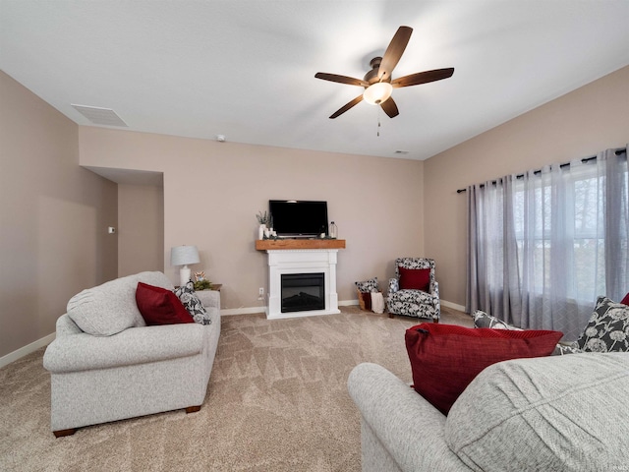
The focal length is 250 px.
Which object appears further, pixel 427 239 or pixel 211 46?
pixel 427 239

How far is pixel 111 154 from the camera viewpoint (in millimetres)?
3521

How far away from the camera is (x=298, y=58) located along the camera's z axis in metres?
2.16

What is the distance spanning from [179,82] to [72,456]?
2.96m

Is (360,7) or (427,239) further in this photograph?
(427,239)

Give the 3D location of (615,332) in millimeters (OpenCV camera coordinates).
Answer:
(1385, 445, 1146)

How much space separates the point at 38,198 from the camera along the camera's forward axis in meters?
2.75

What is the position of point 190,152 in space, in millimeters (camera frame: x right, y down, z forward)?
(-1905, -1273, 3818)

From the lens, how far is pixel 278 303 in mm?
3850

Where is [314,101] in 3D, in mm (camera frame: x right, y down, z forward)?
(-6, -1525, 2832)

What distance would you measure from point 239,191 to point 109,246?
2.39m

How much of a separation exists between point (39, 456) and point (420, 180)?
555 centimetres

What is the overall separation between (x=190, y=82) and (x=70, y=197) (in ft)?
7.60

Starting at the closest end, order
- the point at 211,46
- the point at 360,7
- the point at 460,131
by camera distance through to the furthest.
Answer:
the point at 360,7 < the point at 211,46 < the point at 460,131

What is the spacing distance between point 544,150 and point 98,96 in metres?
5.08

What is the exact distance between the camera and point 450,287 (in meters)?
4.28

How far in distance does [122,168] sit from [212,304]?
2519 millimetres

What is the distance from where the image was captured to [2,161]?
7.72 feet

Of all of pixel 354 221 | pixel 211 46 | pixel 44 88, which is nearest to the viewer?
pixel 211 46

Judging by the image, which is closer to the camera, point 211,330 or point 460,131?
point 211,330

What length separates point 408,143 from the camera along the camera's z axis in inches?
159

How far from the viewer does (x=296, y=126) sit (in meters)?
3.44

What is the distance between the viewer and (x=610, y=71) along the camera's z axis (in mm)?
2340
